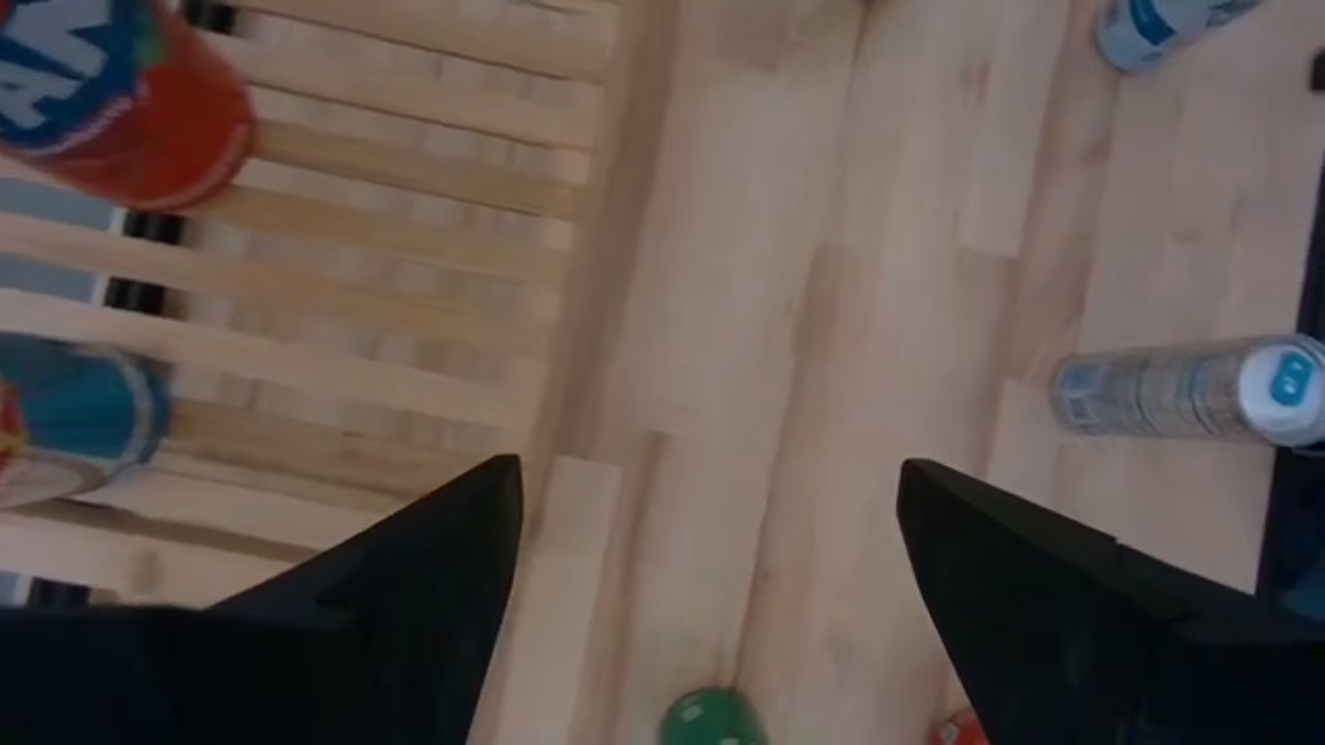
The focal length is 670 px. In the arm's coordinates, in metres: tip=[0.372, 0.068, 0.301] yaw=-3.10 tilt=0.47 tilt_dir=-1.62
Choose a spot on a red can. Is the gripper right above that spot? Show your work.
Red can: at (127, 110)
Going straight down, the gripper lands at: (664, 469)
Gap right in the image ≈ -0.158 m
Gap up in the image ≈ 0.103 m
Image right, in the arm's axes = (cos(yaw), sin(yaw)) = (cos(-3.10), sin(-3.10)) = (-0.999, -0.042)
Image up, in the arm's axes = (-sin(yaw), cos(yaw)) = (0.042, -0.999)
Move = gap right × image right + gap up × image up = -0.158 × (-0.999, -0.042) + 0.103 × (0.042, -0.999) = (0.162, -0.096) m
Target = tip + move = (0.372, 0.068) + (0.162, -0.096) = (0.534, -0.028) m
Length of the move = √(0.162² + (-0.096)²) = 0.188 m
Lined up (within 0.02 m)? 0.188 ≥ 0.02, so no
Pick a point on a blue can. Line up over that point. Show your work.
Blue can: at (85, 396)
Going straight down, the gripper lands at: (664, 469)
Gap right in the image ≈ -0.182 m
Gap up in the image ≈ 0.026 m
Image right, in the arm's axes = (cos(yaw), sin(yaw)) = (cos(-3.10), sin(-3.10)) = (-0.999, -0.042)
Image up, in the arm's axes = (-sin(yaw), cos(yaw)) = (0.042, -0.999)
Move = gap right × image right + gap up × image up = -0.182 × (-0.999, -0.042) + 0.026 × (0.042, -0.999) = (0.183, -0.018) m
Target = tip + move = (0.372, 0.068) + (0.183, -0.018) = (0.555, 0.050) m
Length of the move = √(0.183² + (-0.018)²) = 0.184 m
Lined up already (within 0.02 m)? 0.184 ≥ 0.02, so no
